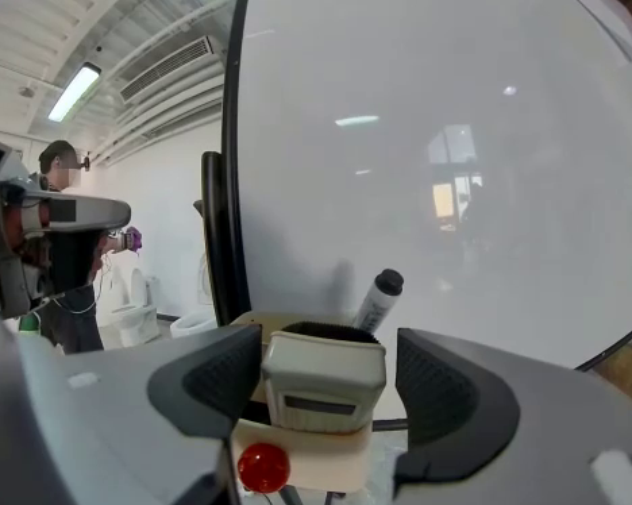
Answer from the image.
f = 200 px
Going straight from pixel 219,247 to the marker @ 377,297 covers 16.4 cm.
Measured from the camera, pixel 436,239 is 15.8 cm away.
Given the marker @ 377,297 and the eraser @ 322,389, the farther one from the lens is the marker.
